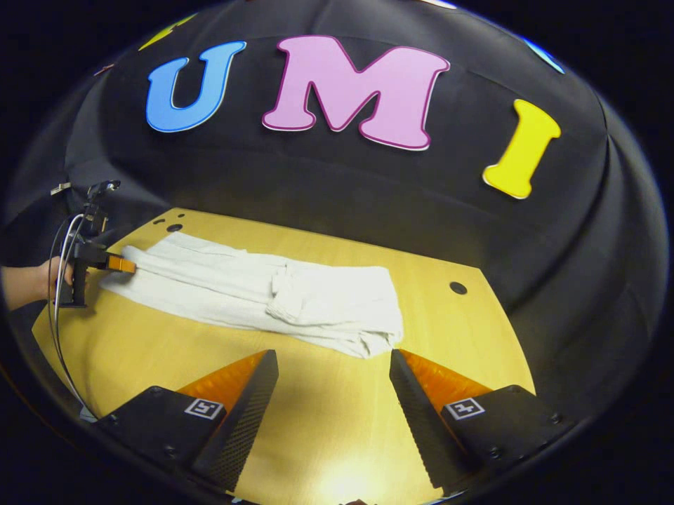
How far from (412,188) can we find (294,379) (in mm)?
510

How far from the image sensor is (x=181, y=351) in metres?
0.26

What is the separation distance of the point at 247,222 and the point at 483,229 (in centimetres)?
70.9

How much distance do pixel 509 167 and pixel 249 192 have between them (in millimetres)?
694

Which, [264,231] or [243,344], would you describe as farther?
[264,231]

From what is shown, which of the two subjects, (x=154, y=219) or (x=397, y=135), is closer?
(x=397, y=135)

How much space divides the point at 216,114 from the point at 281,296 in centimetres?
50.6

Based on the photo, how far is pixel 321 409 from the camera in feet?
0.77

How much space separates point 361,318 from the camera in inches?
14.54

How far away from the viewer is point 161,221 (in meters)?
0.60

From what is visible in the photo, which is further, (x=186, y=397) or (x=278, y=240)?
(x=278, y=240)

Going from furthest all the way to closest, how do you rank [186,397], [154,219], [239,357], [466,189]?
[154,219] → [466,189] → [239,357] → [186,397]

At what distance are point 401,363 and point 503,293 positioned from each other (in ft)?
2.55

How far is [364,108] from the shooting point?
37.1 centimetres

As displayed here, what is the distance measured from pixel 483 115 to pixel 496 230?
37.1 cm

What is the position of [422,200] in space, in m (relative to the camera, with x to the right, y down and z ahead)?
(0.213, -0.147, 0.520)

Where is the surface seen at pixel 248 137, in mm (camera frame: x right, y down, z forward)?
(-211, -317, 444)

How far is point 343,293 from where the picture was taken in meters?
0.41

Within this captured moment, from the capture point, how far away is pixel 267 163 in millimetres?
501

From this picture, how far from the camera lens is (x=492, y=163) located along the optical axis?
403 mm

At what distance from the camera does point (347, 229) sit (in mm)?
626

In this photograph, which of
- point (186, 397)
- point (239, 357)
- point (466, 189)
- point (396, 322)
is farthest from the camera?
point (466, 189)

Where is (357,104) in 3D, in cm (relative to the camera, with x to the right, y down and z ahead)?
(4.2, -34.5, 36.6)
